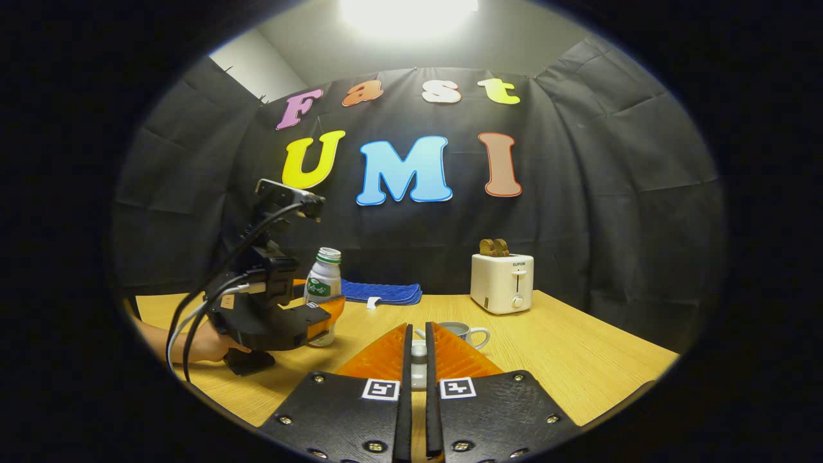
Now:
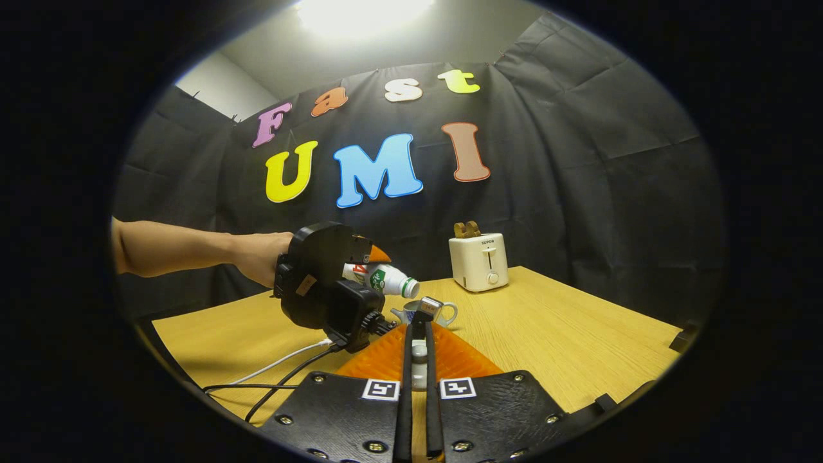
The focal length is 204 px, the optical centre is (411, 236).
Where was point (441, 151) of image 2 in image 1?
[474, 160]
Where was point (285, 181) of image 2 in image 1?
[305, 168]
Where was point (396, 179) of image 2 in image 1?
[424, 183]
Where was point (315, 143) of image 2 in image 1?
[342, 133]
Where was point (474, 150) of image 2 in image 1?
[509, 164]
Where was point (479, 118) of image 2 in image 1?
[516, 131]
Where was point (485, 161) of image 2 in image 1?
[518, 176]
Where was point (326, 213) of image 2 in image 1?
[344, 209]
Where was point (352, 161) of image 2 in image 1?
[379, 157]
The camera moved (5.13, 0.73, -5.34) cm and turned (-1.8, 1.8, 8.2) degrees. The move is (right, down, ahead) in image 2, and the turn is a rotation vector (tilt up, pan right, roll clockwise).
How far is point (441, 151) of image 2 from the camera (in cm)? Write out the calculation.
Same point in image 1: (474, 160)
Lens distortion: too large to triangulate
Estimated depth ≈ 76.1 cm
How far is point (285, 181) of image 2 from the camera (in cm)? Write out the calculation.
Same point in image 1: (305, 168)
Lens distortion: too large to triangulate
Estimated depth ≈ 75.5 cm
